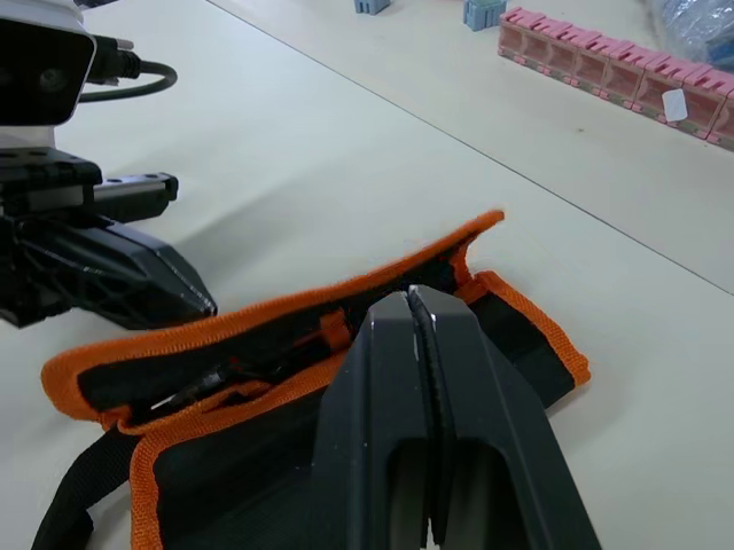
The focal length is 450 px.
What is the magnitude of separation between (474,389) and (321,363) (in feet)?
0.400

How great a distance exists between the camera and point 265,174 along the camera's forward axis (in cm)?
28.9

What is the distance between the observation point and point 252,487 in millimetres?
154

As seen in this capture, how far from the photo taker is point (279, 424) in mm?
165

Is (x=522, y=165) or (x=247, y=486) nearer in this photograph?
(x=247, y=486)

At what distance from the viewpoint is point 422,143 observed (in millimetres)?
296

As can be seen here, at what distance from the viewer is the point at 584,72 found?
12.64 inches

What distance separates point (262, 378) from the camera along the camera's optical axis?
17.3cm

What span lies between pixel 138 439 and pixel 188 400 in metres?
0.021

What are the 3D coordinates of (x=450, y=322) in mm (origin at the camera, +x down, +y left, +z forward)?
(9, -14, 75)

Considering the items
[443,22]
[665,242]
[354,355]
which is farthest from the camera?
[443,22]

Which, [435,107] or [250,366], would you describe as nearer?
[250,366]

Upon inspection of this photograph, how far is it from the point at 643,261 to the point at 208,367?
7.74 inches

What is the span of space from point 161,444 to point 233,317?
2.45 inches

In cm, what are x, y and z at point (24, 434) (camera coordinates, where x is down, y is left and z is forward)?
(6.9, 14.3, 18.7)

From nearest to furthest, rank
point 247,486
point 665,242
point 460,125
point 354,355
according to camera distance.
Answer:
point 354,355 < point 247,486 < point 665,242 < point 460,125

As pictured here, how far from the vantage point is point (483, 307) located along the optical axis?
0.190 m

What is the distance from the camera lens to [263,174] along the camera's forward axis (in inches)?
11.40

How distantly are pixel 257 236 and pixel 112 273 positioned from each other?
0.115 m

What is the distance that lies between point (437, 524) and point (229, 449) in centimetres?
11.7

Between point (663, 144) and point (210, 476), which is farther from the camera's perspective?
point (663, 144)

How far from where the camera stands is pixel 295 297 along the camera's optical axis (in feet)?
0.492

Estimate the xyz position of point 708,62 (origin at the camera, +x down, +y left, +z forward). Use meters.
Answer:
(-0.147, -0.242, 0.312)
